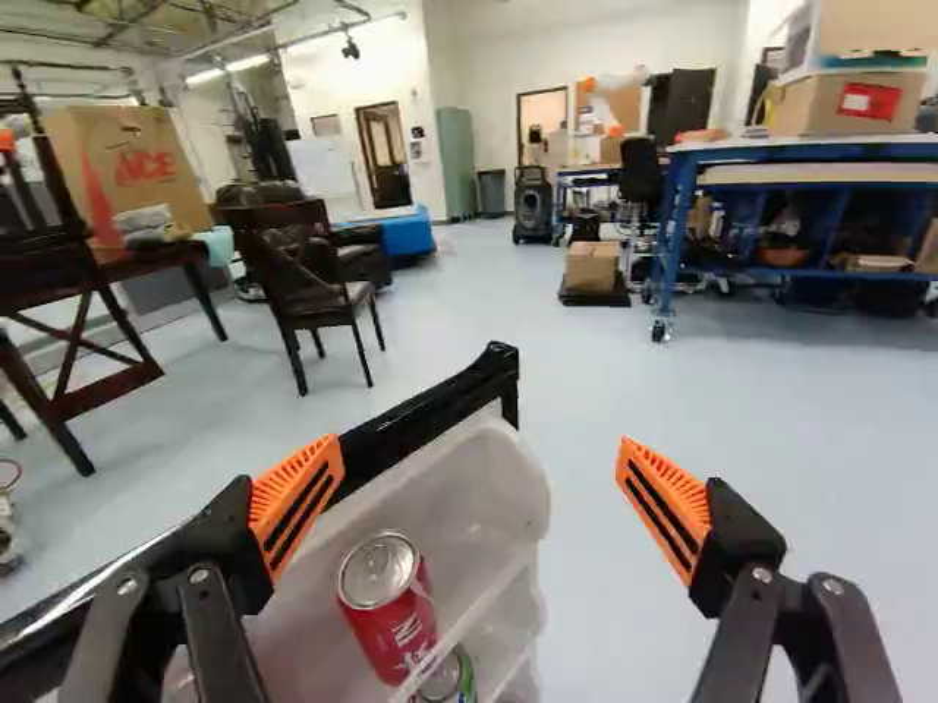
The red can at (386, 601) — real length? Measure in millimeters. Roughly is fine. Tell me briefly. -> My estimate is 94 mm.
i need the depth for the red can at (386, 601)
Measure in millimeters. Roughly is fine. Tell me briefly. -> It's roughly 214 mm from the lens.
